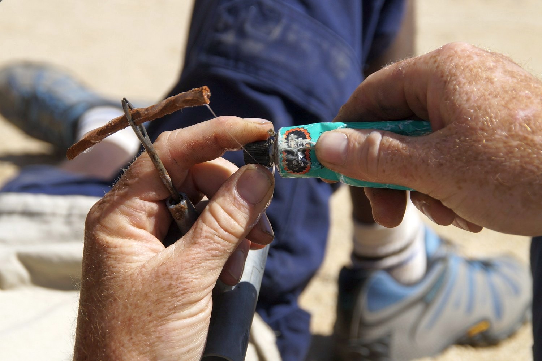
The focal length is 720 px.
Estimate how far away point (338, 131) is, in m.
0.592
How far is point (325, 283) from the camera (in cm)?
111.3
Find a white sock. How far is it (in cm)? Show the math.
Pixel: (393, 247)
Opposite edges: (354, 244), (424, 250)
Apparent span = √((424 − 354)² + (250 − 244)²) = 70 px
Real span ≈ 9.5 cm
Depth = focal length × real span / apparent span = 720 × 9.5 / 70 = 97.7 cm
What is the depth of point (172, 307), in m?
0.562
